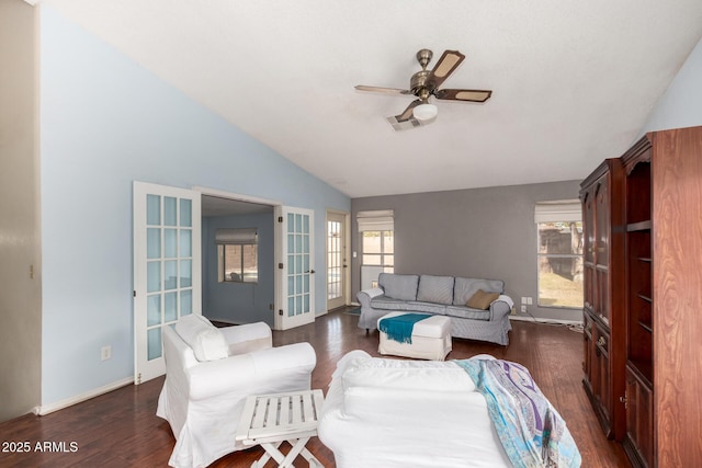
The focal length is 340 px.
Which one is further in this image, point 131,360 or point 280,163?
point 280,163

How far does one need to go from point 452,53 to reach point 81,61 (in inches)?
125

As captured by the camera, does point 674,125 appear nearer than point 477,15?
No

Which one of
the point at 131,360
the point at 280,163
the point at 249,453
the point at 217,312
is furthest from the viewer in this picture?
the point at 217,312

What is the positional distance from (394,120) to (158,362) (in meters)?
3.33

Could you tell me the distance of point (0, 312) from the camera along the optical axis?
10.0 feet

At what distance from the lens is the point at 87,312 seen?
298 centimetres

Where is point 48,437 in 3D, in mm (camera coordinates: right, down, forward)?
(-2110, 1425, 2354)

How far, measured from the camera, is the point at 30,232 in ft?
9.12

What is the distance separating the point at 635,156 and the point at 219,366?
8.87 feet

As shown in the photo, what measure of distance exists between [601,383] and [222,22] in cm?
401

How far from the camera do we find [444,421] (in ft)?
4.64

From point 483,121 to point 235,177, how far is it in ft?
10.3

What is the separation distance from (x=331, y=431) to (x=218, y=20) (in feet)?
9.82

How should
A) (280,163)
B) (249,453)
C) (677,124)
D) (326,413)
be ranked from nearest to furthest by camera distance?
(326,413) < (249,453) < (677,124) < (280,163)

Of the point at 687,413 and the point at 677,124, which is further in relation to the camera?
the point at 677,124

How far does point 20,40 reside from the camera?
9.28 feet

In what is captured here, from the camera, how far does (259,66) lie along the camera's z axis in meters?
3.16

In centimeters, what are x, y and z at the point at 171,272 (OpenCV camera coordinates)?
(-193, 41, 363)

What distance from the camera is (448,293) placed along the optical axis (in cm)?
511

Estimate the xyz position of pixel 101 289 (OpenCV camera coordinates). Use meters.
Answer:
(-2.28, 0.51, 3.08)

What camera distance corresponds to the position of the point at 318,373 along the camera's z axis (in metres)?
3.41

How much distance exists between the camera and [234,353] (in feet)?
9.21
